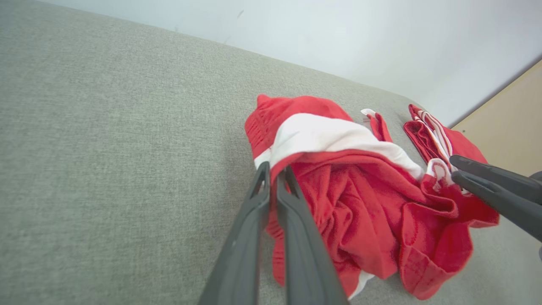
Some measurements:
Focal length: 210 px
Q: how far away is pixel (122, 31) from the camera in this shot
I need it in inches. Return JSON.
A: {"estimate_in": 8.7}
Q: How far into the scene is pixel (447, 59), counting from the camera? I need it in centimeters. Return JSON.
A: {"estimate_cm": 69.6}
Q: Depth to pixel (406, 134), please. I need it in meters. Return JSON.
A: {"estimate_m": 0.335}
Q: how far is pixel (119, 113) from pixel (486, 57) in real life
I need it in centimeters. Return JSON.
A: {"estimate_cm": 114.8}
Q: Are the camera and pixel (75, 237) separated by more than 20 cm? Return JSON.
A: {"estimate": false}
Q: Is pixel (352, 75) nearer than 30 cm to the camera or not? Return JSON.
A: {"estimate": false}
